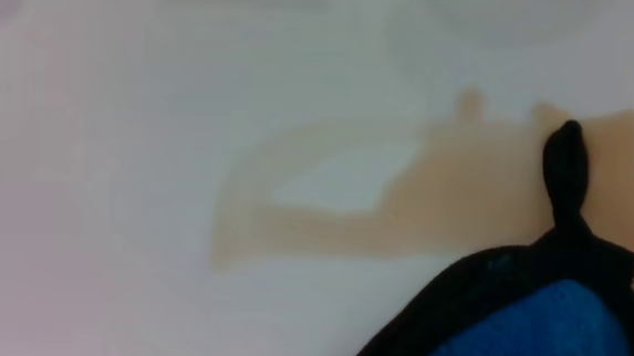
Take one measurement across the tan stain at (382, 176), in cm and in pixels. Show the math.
Real size ≈ 9.6 cm
Endpoints: (223, 187), (540, 166)
Apparent size = √((540 - 223)² + (187 - 166)²) = 318 px
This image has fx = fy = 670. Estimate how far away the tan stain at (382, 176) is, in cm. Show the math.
Distance = focal length · real size / apparent size = 670 · 9.6 / 318 = 20.2 cm
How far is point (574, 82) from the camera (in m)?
0.216
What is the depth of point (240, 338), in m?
0.184
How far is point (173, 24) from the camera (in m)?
0.228
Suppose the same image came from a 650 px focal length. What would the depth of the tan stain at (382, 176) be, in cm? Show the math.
Distance = focal length · real size / apparent size = 650 · 9.6 / 318 = 19.6 cm
